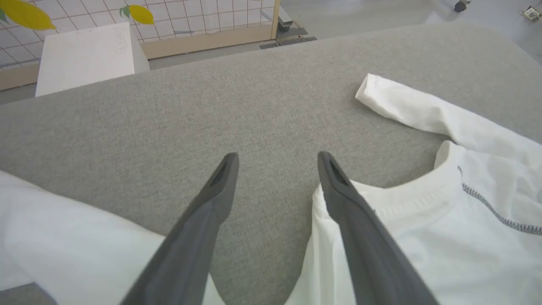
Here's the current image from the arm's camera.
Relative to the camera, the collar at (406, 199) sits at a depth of 17 cm.
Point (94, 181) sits 16 cm from the camera.
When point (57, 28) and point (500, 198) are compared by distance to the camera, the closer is point (500, 198).
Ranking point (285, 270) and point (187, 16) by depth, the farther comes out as point (187, 16).
